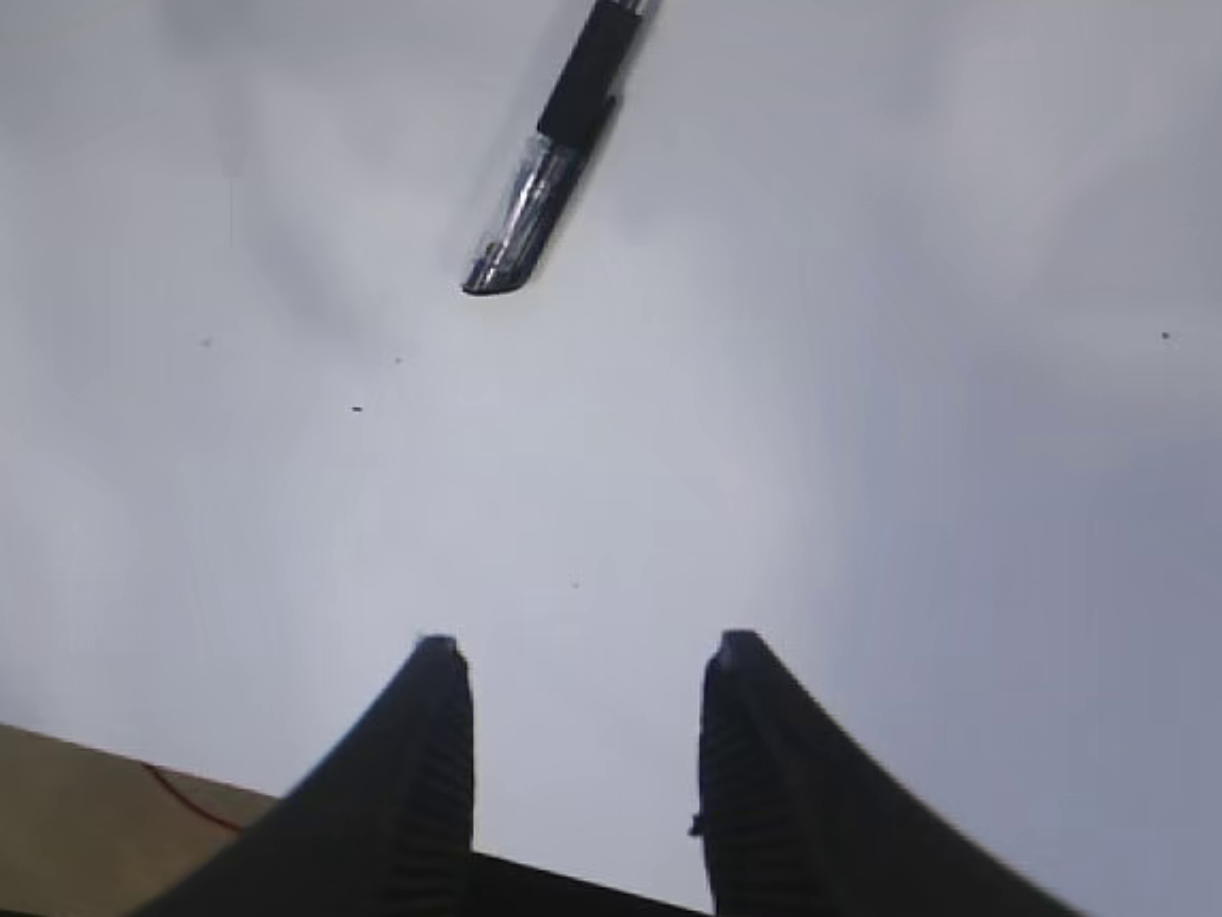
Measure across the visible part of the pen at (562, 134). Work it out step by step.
True size ≈ 1.3 cm
Endpoints: (537, 122), (593, 149)
Size in pixels = sqrt((593 - 537)^2 + (149 - 122)^2) = 62 px
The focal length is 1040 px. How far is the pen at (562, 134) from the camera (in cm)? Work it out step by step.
Depth = focal length * true size / size in pixels = 1040 * 1.3 / 62 = 21.8 cm
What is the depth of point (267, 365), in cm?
26.0
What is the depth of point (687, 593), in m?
0.254
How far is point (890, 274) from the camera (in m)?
0.223
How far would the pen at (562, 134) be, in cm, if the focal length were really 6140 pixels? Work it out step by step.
Depth = focal length * true size / size in pixels = 6140 * 1.3 / 62 = 128.7 cm
